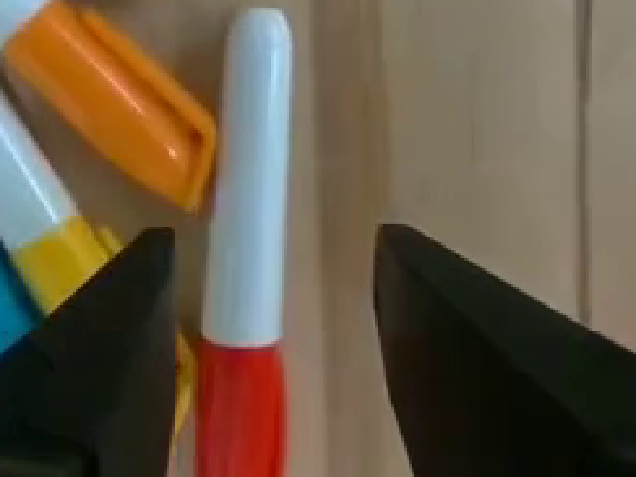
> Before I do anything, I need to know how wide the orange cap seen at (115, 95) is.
15 millimetres
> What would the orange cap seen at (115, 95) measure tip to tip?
35 millimetres
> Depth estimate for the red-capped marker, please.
131 millimetres
